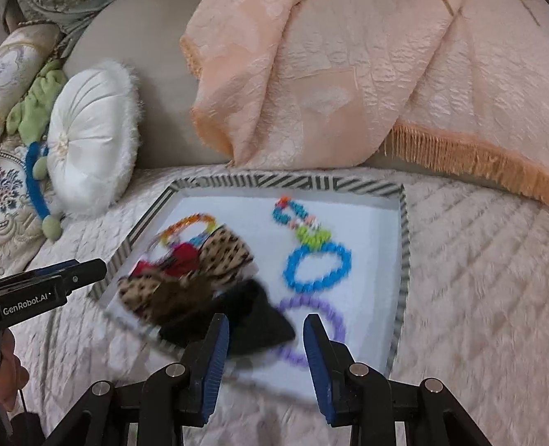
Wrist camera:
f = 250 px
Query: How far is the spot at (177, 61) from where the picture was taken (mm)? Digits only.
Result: 394
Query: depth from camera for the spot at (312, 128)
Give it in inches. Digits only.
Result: 13
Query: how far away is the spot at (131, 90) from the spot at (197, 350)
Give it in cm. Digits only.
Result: 53
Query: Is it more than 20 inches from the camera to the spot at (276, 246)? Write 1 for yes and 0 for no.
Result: 0
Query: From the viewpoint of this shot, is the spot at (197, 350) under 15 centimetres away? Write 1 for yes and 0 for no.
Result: 1
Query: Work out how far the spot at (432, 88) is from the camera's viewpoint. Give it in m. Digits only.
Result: 0.23
